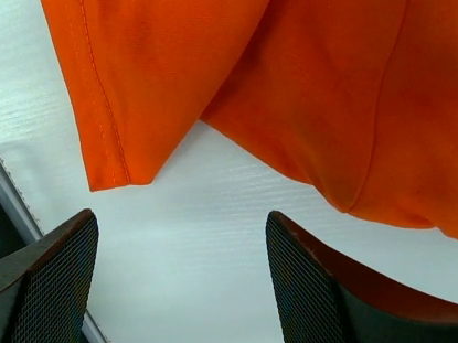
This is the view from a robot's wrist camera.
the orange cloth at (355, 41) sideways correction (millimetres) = 54 to the right
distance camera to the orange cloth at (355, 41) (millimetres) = 132
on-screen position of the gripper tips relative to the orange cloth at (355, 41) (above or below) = below
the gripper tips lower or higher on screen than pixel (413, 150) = lower
